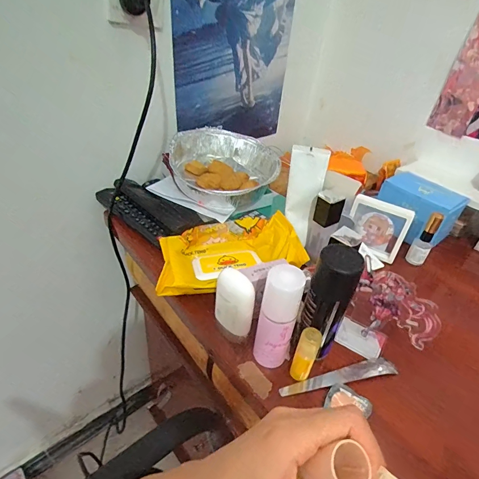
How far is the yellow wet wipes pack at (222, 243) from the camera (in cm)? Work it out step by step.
Edge pixels: (155, 287), (303, 245)
Real size ~ 21.8 cm
Size in the image = sqrt((303 - 155)**2 + (287 - 245)**2) = 154 px
Focal length ~ 340 px
Distance from the camera = focal length * real size / size in the image = 340 * 21.8 / 154 = 48.1 cm
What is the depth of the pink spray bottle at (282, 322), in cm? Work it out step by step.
Edge pixels: (290, 264), (264, 367)
Real size ~ 11.0 cm
Size in the image = sqrt((290 - 264)**2 + (367 - 264)**2) = 106 px
Distance from the camera = focal length * real size / size in the image = 340 * 11.0 / 106 = 35.3 cm
